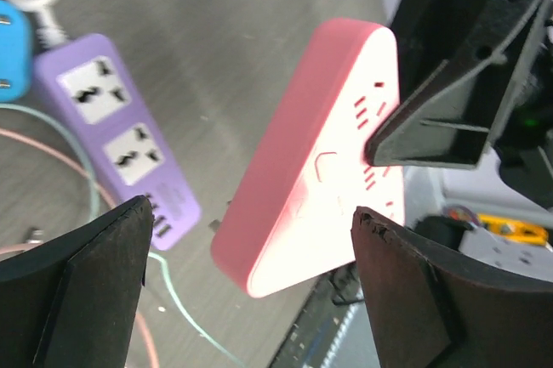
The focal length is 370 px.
For the purple plastic power strip to be deleted by the crop, which half of the frame should be trimmed off, left or right?
Left.

If this photo were flipped upside down, would the purple plastic power strip appear above the pink charger?
No.

Scanning the photo from the right edge inward, does the pink charger show up earlier than the purple plastic power strip?
Yes.

